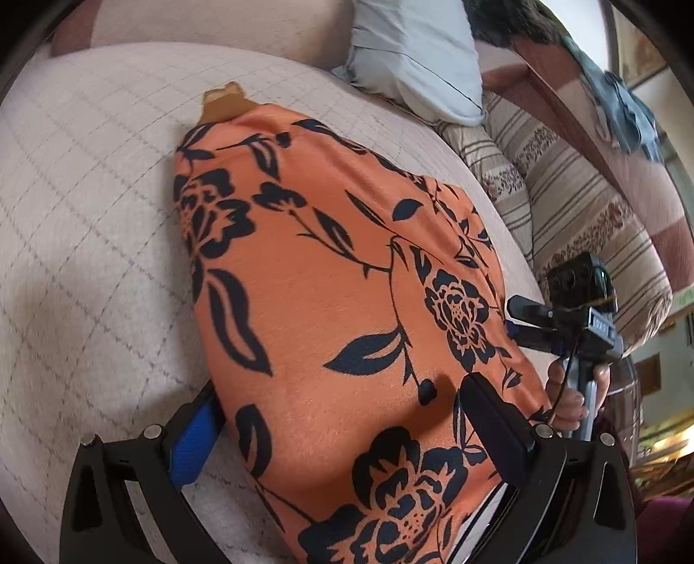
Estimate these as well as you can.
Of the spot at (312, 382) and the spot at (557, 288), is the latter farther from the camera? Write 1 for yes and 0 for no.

1

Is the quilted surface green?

No

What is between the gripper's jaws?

Orange floral fabric

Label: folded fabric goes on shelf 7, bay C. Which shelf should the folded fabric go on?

The folded fabric should go on shelf 7.

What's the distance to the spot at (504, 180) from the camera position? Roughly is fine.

440 mm.

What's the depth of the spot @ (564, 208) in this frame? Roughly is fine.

408 mm.

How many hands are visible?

One

